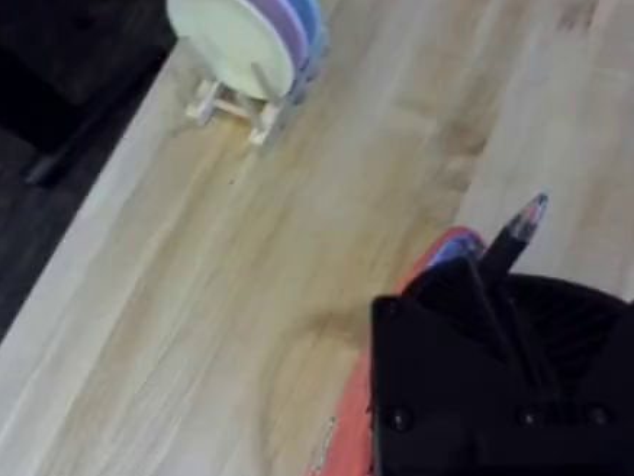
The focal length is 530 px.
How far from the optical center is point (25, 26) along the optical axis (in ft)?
5.778

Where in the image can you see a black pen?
[511,244]

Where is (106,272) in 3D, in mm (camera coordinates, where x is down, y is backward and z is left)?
(29, -471, 179)

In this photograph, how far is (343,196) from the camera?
447 mm

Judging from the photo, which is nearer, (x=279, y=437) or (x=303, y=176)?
(x=279, y=437)

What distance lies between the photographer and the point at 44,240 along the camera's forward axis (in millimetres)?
1547

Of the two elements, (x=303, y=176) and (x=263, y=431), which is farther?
(x=303, y=176)

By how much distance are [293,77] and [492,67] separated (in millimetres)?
175

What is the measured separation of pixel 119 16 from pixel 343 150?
1.524 metres

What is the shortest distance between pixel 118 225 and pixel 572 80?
0.413m

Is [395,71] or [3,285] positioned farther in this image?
[3,285]

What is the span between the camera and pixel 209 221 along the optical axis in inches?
18.32

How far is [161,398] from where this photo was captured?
42.6 cm

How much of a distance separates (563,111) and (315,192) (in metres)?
0.220

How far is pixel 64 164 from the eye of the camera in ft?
5.223

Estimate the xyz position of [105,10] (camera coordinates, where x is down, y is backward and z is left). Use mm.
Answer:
(-710, -1725, 658)

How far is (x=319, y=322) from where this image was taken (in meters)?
0.418

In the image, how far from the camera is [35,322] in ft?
1.539
